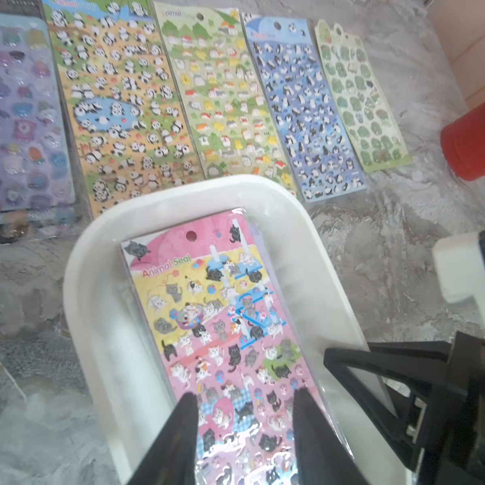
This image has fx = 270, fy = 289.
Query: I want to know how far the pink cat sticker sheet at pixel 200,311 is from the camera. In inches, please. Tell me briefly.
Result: Approximately 7.3 inches.
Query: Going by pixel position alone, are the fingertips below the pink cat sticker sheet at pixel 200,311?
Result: Yes.
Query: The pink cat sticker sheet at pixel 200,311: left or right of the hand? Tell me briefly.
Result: Left!
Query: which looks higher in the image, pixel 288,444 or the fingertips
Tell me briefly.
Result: The fingertips are higher in the image.
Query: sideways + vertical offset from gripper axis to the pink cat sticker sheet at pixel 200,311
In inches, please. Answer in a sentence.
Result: Move 1.2 inches to the left and 1.3 inches down.
